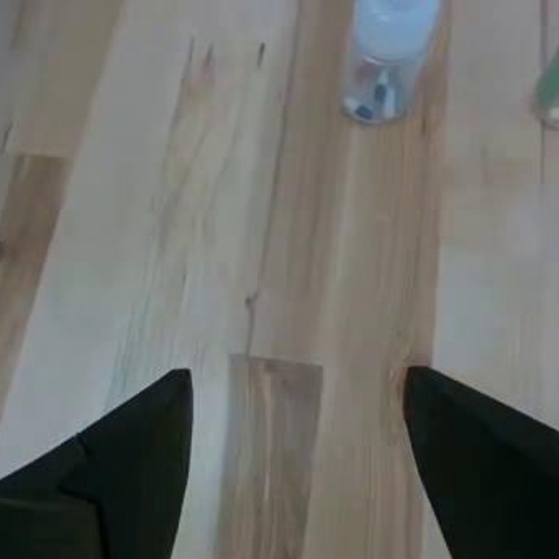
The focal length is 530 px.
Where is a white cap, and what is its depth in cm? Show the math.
Location: (395, 23)
Edges: (354, 30), (431, 30)
Span in the image = 431 − 354 = 77 px
Actual span ≈ 3.0 cm
Depth = focal length × actual span ÷ span in the image = 530 × 3.0 ÷ 77 = 20.6 cm
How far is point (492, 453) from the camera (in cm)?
7.4
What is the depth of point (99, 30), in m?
0.29
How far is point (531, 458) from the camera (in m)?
0.07
